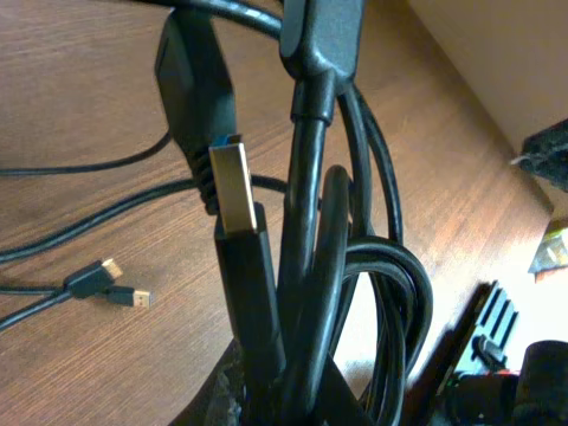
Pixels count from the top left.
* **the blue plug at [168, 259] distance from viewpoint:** not found
